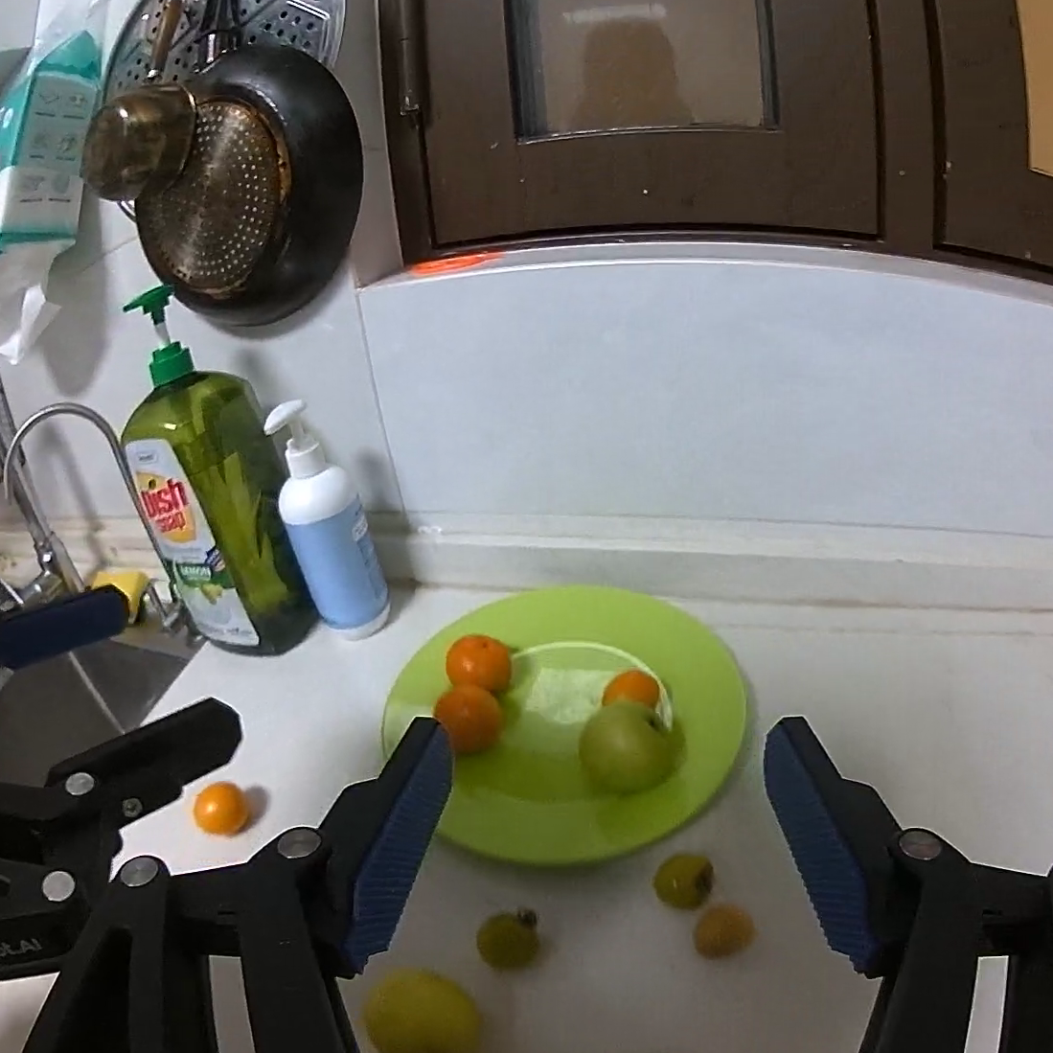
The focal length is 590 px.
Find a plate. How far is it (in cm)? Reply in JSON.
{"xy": [522, 800], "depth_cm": 30.9}
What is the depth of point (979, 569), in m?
0.396
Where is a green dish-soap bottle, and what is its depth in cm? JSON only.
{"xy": [208, 471], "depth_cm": 33.1}
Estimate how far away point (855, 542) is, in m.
0.414
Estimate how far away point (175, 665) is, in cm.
44.3
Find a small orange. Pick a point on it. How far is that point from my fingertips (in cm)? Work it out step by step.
Where the fingertips would meet: pixel (613, 729), depth ≈ 12.9 cm
Small orange: pixel (469, 713), depth ≈ 32.2 cm
Ahead = object depth − fingertip depth = 32.2 − 12.9 = 19.3 cm
Right of the fingertips ≈ -8.0 cm
Down from the fingertips ≈ 4.7 cm
Straight-line distance = √(ahead² + right² + down²) = √(19.3² + (-8.0)² + 4.7²) = 21.4 cm
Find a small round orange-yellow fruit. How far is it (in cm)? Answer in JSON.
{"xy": [218, 804], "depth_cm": 27.4}
